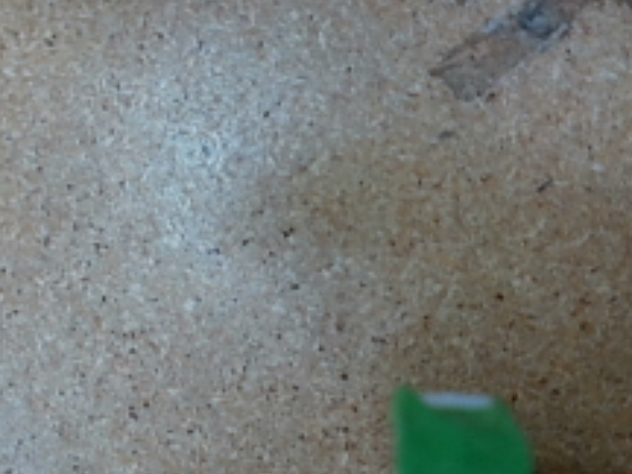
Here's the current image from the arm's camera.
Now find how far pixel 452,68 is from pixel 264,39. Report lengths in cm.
From pixel 264,39 to pixel 452,68 it is 4.3 centimeters.
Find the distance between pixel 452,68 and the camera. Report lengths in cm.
Measured from the camera, pixel 452,68 is 19.8 centimeters away.
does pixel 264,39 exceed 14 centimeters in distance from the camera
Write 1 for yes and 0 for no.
1
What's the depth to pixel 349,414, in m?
Pixel 349,414 has a depth from the camera of 0.213 meters.
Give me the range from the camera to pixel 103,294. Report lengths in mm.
The estimated depth of pixel 103,294 from the camera is 217 millimeters.
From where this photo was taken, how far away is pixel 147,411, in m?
The depth of pixel 147,411 is 0.220 meters.
